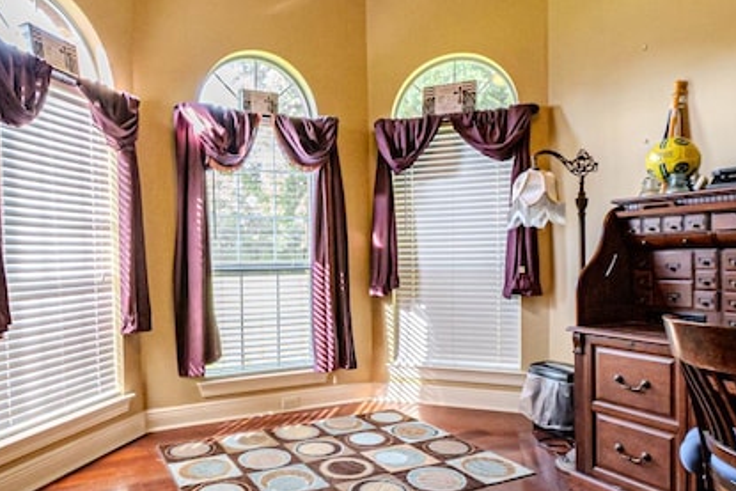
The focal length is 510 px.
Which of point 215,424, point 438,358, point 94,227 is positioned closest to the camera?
point 94,227

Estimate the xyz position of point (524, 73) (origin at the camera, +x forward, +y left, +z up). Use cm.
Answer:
(398, -108, 122)

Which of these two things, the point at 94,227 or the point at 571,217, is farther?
the point at 571,217

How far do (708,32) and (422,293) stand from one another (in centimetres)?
225

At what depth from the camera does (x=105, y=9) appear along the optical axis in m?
3.03

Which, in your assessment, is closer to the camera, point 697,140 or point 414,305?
point 697,140

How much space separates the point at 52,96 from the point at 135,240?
0.92m

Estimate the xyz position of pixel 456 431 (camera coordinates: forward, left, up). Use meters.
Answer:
(3.40, -0.56, -1.22)

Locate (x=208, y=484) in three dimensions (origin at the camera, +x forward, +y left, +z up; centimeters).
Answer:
(247, 82, -124)

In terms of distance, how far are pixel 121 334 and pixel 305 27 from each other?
2.63m

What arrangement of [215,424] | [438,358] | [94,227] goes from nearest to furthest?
1. [94,227]
2. [215,424]
3. [438,358]

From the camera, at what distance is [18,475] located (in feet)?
7.28

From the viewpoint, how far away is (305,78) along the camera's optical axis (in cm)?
396

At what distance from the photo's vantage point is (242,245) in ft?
11.9

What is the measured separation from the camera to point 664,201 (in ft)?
8.64

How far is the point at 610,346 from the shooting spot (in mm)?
2527

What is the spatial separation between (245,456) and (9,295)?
155cm

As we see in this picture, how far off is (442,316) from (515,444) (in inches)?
44.1

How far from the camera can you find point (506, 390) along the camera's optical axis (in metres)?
3.91

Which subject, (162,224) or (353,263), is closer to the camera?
(162,224)

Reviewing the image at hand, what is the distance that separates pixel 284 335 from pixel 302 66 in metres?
2.04

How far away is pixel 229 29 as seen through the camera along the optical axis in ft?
12.0

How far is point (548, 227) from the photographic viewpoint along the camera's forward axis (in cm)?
391
